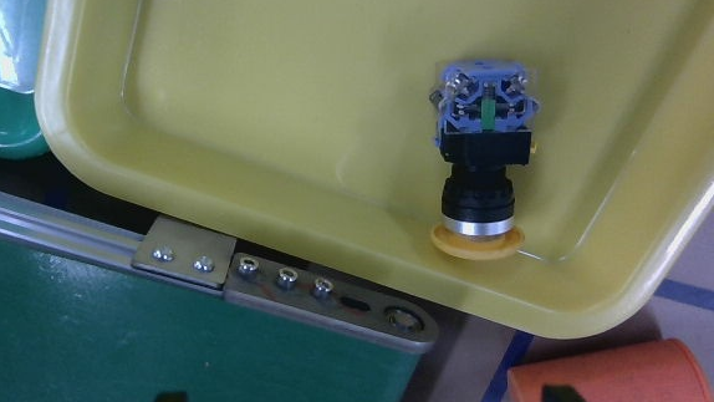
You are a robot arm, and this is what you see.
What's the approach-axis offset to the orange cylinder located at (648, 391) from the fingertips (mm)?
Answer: Close to 98 millimetres.
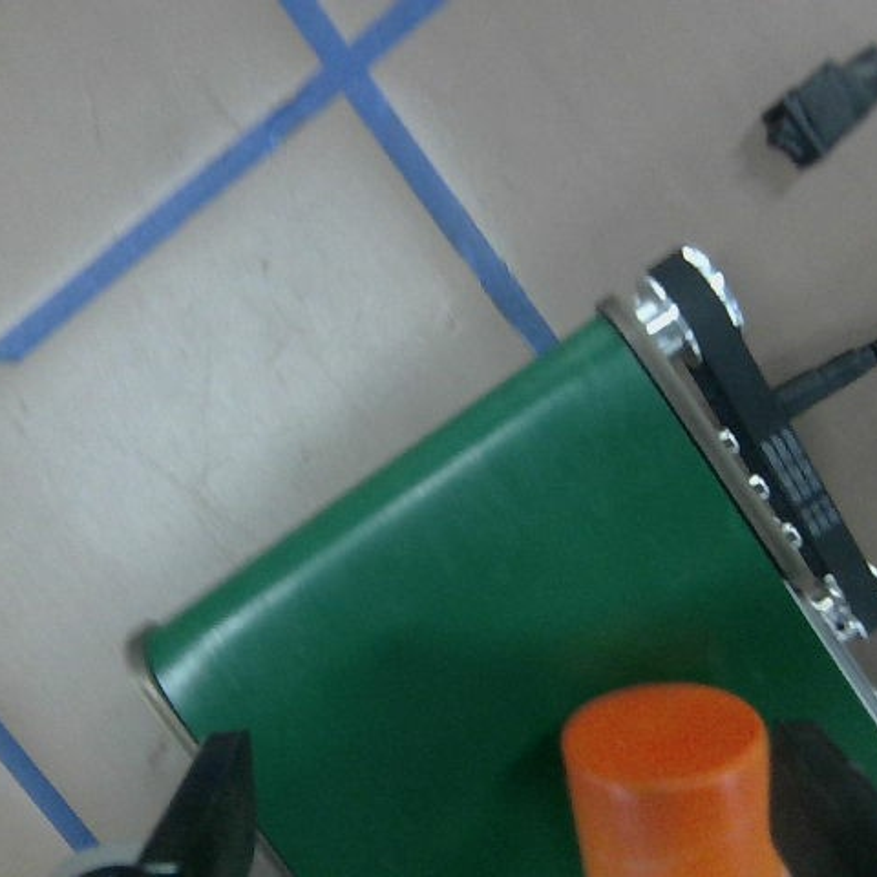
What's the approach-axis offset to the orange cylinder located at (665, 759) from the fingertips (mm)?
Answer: Close to 27 millimetres.
